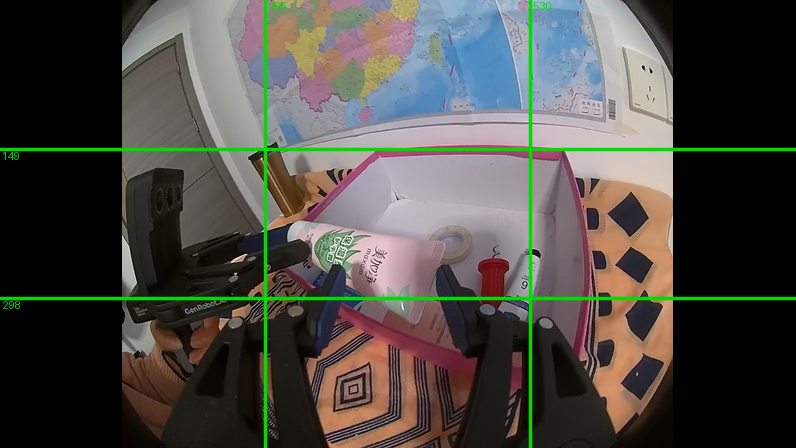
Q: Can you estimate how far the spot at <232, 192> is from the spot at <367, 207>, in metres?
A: 1.297m
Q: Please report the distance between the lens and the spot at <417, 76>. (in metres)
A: 0.268m
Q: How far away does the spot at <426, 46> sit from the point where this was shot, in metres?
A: 0.227m
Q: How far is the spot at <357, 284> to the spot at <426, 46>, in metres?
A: 0.310m
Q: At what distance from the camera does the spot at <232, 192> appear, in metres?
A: 1.135m
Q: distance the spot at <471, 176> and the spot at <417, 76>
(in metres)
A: 0.171m
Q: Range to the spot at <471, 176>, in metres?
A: 0.282m
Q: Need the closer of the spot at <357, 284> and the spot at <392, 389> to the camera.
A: The spot at <357, 284>
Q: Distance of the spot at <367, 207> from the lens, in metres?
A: 0.346m
